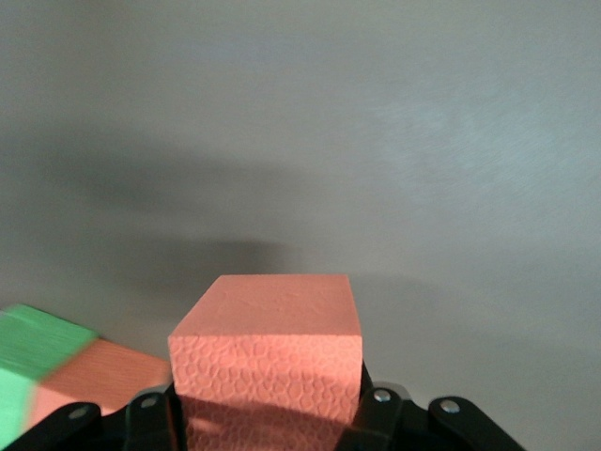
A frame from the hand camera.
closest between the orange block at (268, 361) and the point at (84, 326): the orange block at (268, 361)
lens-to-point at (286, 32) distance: 0.222 m
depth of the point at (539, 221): 0.234 m
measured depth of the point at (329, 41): 0.222 m
